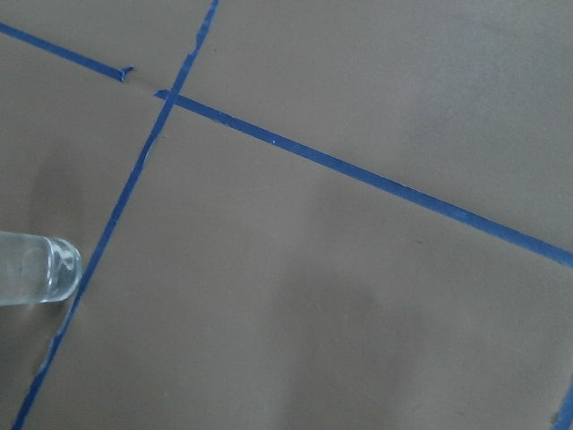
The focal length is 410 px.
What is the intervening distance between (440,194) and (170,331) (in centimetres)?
26.2

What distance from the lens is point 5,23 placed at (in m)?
0.458

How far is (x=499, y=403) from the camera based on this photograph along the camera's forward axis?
30.9cm

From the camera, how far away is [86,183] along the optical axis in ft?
1.345

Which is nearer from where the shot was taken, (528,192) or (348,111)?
(528,192)

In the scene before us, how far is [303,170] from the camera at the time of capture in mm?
363

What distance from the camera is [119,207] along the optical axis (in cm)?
39.9

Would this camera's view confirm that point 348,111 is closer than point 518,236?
No

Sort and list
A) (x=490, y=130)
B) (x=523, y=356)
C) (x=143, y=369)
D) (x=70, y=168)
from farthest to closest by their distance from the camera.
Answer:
1. (x=70, y=168)
2. (x=143, y=369)
3. (x=490, y=130)
4. (x=523, y=356)

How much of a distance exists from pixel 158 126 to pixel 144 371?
0.228 m

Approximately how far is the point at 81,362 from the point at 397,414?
11.27 inches

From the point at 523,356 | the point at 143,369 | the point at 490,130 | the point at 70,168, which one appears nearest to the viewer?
the point at 523,356

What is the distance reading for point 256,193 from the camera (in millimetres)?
370

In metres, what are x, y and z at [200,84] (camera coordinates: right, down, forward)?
(-0.083, -0.123, 0.396)

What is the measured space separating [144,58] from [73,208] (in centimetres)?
16.4

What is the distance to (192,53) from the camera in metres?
0.402

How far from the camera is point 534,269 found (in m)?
0.315

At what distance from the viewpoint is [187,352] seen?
36.6cm

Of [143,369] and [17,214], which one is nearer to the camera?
[143,369]

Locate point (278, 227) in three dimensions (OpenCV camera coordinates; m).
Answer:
(-0.008, 0.013, 0.362)

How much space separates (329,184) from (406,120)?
0.083 metres

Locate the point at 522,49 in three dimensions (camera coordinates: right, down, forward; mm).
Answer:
(191, -133, 336)

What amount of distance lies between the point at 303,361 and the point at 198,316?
3.95 inches
